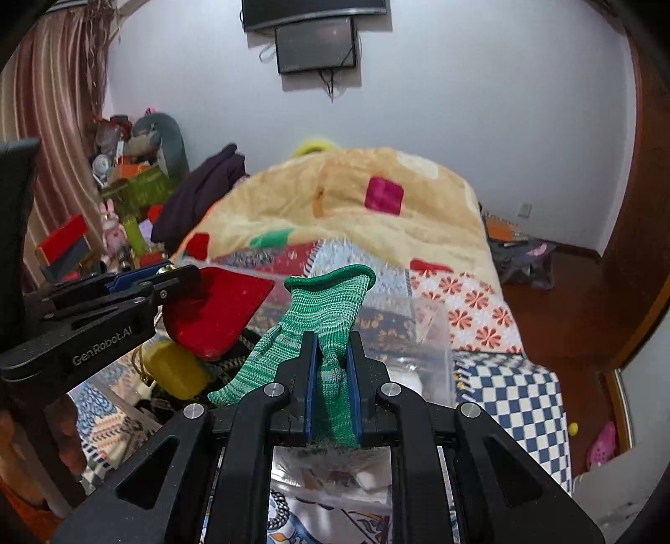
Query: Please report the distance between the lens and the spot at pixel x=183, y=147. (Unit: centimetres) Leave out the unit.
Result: 136.0
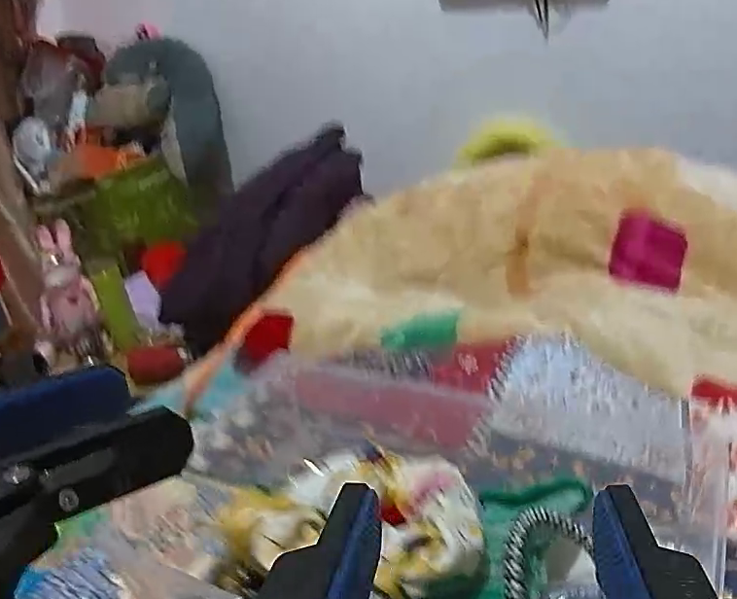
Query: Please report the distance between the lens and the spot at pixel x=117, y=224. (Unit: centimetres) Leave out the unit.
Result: 159.0
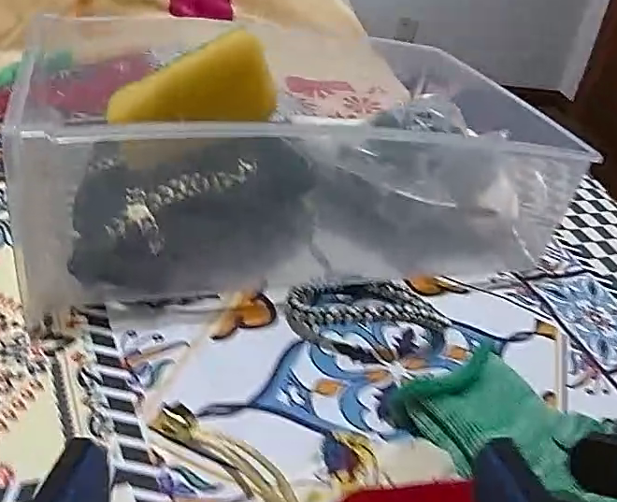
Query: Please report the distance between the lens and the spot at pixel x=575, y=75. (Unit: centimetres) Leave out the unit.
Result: 217.4
